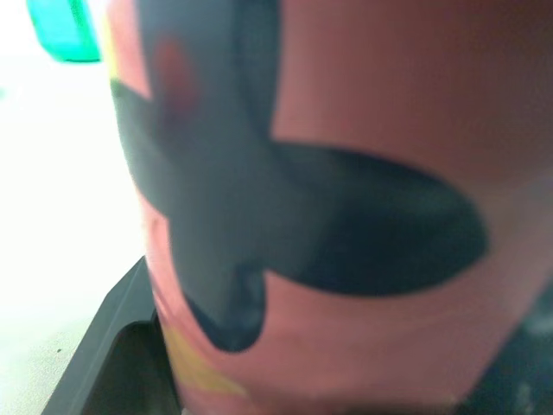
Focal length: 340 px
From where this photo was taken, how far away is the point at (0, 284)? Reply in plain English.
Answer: That's 11.4 cm.
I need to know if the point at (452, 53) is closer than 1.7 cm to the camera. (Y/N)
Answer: N
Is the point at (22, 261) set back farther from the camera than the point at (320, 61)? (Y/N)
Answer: Y
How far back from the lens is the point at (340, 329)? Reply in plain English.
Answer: It's about 5.3 cm away.
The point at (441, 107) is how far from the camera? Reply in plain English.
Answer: Its depth is about 4.0 cm.
